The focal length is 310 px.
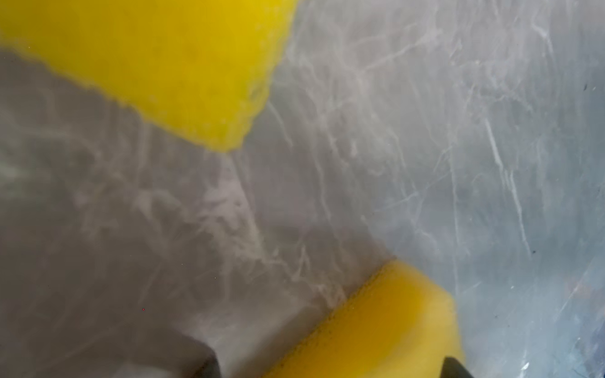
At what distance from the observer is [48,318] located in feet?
0.238

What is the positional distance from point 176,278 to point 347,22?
7.9cm

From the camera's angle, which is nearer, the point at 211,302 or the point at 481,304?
the point at 211,302

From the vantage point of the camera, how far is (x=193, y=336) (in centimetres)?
9.0

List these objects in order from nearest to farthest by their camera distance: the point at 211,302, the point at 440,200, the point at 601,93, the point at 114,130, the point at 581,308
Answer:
the point at 114,130, the point at 211,302, the point at 440,200, the point at 601,93, the point at 581,308

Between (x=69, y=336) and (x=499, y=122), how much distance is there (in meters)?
0.165

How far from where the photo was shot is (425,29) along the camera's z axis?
9.8cm

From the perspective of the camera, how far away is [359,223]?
0.355 feet

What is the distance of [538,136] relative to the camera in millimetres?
151

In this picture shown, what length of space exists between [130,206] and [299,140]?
4.4 centimetres

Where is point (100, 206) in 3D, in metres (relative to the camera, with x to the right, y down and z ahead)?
(-0.043, 0.004, 0.071)

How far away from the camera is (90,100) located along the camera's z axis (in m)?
0.066

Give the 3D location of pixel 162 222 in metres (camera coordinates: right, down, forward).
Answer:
(-0.033, 0.008, 0.078)

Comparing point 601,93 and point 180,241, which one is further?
point 601,93

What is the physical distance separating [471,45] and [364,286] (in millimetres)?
95

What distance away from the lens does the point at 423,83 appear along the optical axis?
4.11 inches

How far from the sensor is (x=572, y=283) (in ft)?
0.822

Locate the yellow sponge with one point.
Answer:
[345, 375]
